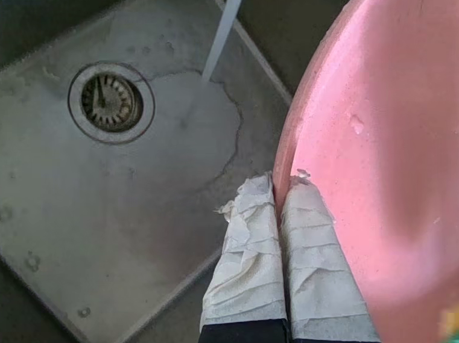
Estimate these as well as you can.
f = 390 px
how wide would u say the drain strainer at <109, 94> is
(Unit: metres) approximately 0.116 m
